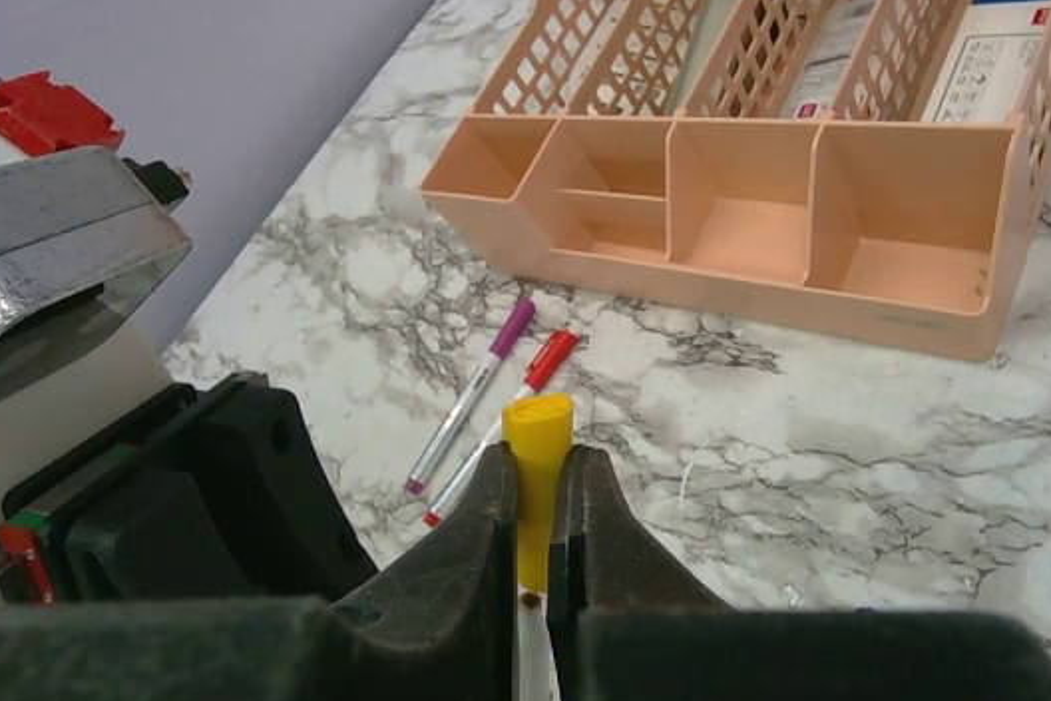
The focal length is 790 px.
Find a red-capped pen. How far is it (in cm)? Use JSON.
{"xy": [556, 349], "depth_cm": 47.5}
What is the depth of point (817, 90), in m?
0.470
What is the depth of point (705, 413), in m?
0.415
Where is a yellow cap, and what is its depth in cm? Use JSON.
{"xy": [534, 425], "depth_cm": 13.6}
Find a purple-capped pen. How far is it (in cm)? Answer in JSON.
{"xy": [526, 309], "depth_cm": 50.5}
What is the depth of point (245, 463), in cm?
17.0
